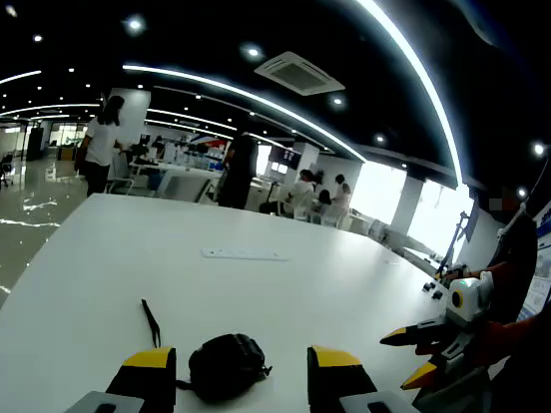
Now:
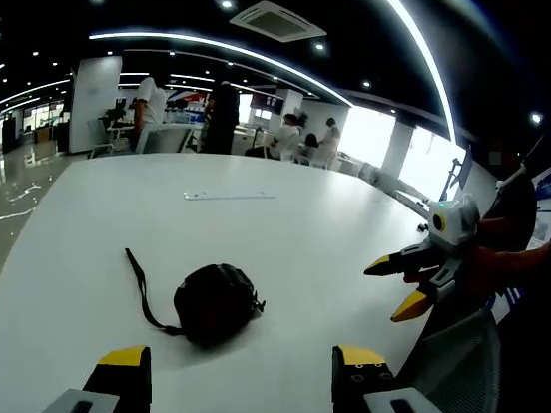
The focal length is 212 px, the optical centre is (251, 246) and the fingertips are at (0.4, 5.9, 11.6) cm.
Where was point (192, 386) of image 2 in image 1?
out of view
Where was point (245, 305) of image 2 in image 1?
[255, 372]
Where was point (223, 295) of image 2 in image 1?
[237, 360]
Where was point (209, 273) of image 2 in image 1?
[225, 341]
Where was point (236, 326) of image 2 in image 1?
[243, 387]
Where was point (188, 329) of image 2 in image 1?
[198, 386]
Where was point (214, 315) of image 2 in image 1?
[226, 376]
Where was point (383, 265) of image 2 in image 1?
[398, 336]
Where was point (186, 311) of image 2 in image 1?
[198, 371]
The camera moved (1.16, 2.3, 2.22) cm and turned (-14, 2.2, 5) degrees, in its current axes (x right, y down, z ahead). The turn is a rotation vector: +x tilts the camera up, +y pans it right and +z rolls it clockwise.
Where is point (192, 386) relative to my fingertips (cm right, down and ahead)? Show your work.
Same point in image 1: out of view, so can't triangulate
Depth by eye ~ 17.9 cm
Right of the camera ~ -6.2 cm
Down from the camera ~ 14.6 cm
From the fingertips = (right, down, depth) - fingertips = (-6.2, 14.6, 17.9) - (0.4, 5.9, 11.6) = (-6.6, 8.7, 6.3) cm
Would the fingertips close on that exact spot? no
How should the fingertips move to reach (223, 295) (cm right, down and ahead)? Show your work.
Same point in image 1: (237, 360)
Lens distortion: noticeable, but triangulation still works here
Corrected for the turn = (237, 360) rotated by (14, -2.2, -5) degrees = (237, 301)
Disparity in x = 237 - 223 = 14 px
Pixels from centre = 237 - 251 = -14 px
Depth = (focal length * move right - pixels from centre * move ahead) / disparity = (212 * 1.16 - (-14) * 2.22) / 14 = (245.92 - (-31.08)) / 14 = 277 / 14 = 19.8 cm
Right of the camera = (x - centre x) * depth / focal length = (223 - 251) * 19.8 / 212 = -2.6 cm
Down from the camera = (y - centre y) * depth / focal length = (295 - 246) * 19.8 / 212 = 4.6 cm
From the fingertips = (right, down, depth) - fingertips = (-2.6, 4.6, 19.8) - (0.4, 5.9, 11.6) = (-3.0, -1.3, 8.2) cm
Would the fingertips close on that exact spot? no
